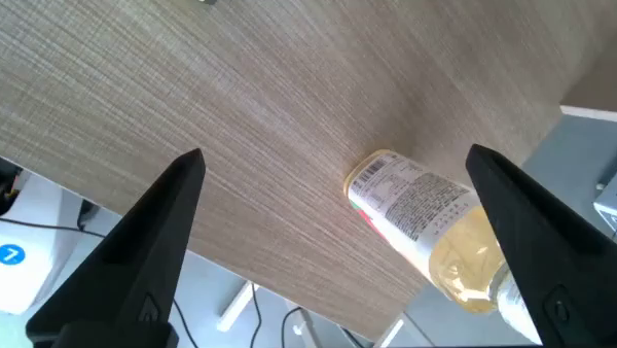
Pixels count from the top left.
Compute the depth of the spot at pixel 261,124 in camera coordinates. Roughly is fine.
Answer:
Approx. 0.27 metres.
For this image, determine the depth of the spot at pixel 242,320. Roughly is fine.
Answer:
Approx. 1.14 metres.
When you look at this photo, can you tell me which of the two, the spot at pixel 247,240 or the spot at pixel 202,119, is positioned farther away from the camera that took it?
Answer:
The spot at pixel 247,240.
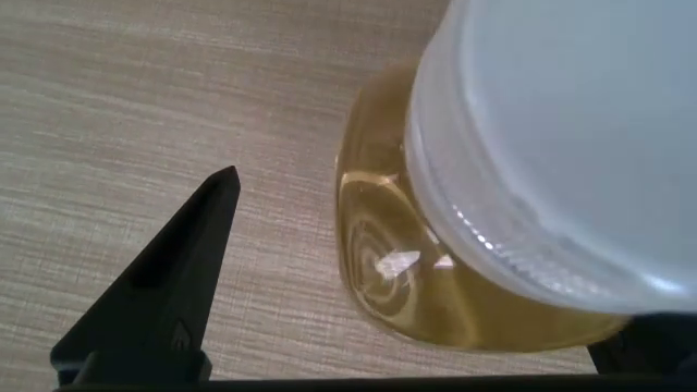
Compute the depth of the spot at pixel 396,39 in camera coordinates. Roughly is fine.
Answer:
Approx. 0.24 metres.
For this image, determine the depth of the spot at pixel 161,105. Roughly is fine.
Answer:
Approx. 0.23 metres.
